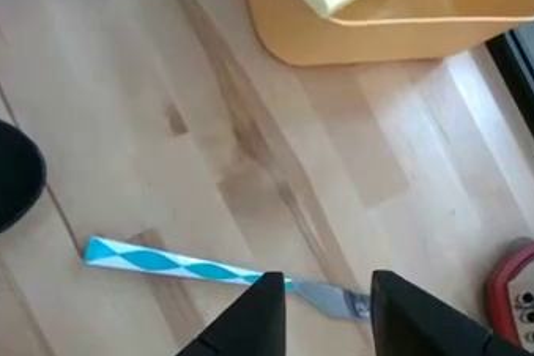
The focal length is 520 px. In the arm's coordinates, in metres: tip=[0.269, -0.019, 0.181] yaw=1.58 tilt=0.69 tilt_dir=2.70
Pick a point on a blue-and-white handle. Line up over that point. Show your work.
Blue-and-white handle: pixel (167, 265)
Where the gripper would land: (190, 324)
Gap right in the image ≈ -0.016 m
Gap up in the image ≈ 0.031 m
Image right, in the arm's axes = (cos(yaw), sin(yaw)) = (cos(1.58), sin(1.58)) = (-0.009, 1.000)
Image up, in the arm's axes = (-sin(yaw), cos(yaw)) = (-1.000, -0.009)
Move = gap right × image right + gap up × image up = -0.016 × (-0.009, 1.000) + 0.031 × (-1.000, -0.009) = (-0.031, -0.016) m
Target = tip + move = (0.269, -0.019) + (-0.031, -0.016) = (0.238, -0.035) m
Length of the move = √((-0.031)² + (-0.016)²) = 0.035 m
Lined up before moving (within 0.02 m)? 0.035 ≥ 0.02, so no
